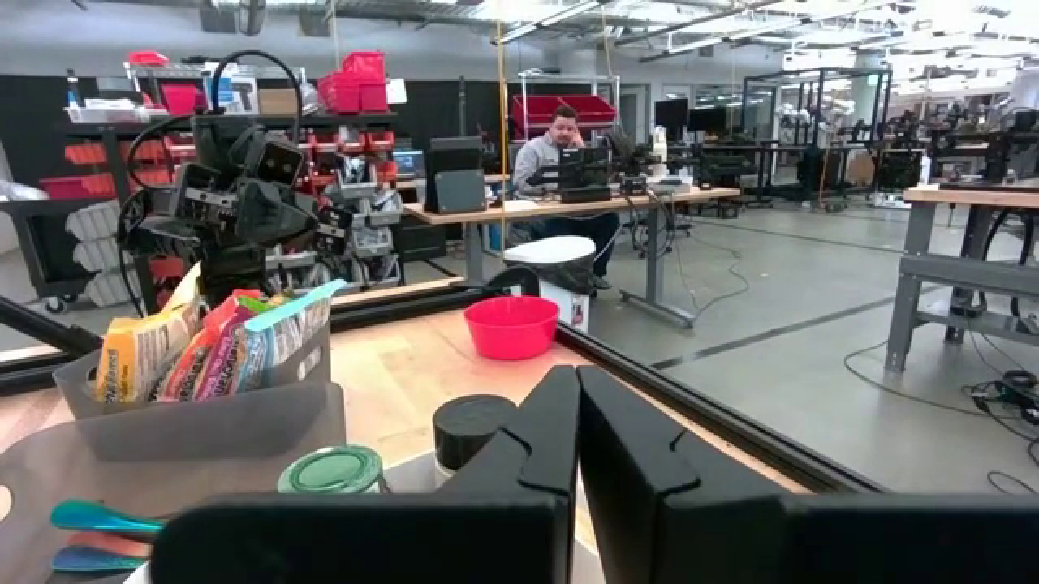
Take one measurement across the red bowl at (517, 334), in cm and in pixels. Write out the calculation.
True size ≈ 10.4 cm
Edge pixels: (469, 331), (556, 325)
Apparent size = √((556 − 469)² + (331 − 325)²) = 87 px
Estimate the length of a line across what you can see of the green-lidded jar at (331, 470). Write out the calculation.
True size ≈ 4.4 cm
Edge pixels: (284, 470), (382, 470)
Apparent size = 382 − 284 = 98 px
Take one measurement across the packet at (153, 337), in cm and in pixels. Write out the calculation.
True size ≈ 4.6 cm
Edge pixels: (128, 318), (177, 355)
Apparent size = √((177 − 128)² + (355 − 318)²) = 61 px
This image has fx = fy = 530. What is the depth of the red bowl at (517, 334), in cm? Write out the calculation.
Depth = focal length × true size / apparent size = 530 × 10.4 / 87 = 63.4 cm
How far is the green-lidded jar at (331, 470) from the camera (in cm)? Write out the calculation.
Depth = focal length × true size / apparent size = 530 × 4.4 / 98 = 23.8 cm
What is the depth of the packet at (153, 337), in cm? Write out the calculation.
Depth = focal length × true size / apparent size = 530 × 4.6 / 61 = 40.0 cm
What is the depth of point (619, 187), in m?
2.924
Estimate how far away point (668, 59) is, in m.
5.479
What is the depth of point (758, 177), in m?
5.976
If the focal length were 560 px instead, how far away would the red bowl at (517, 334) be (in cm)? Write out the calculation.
Depth = focal length × true size / apparent size = 560 × 10.4 / 87 = 66.9 cm
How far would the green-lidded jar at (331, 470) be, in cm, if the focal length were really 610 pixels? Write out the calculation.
Depth = focal length × true size / apparent size = 610 × 4.4 / 98 = 27.4 cm
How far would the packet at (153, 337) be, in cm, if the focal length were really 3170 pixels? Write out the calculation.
Depth = focal length × true size / apparent size = 3170 × 4.6 / 61 = 239.0 cm
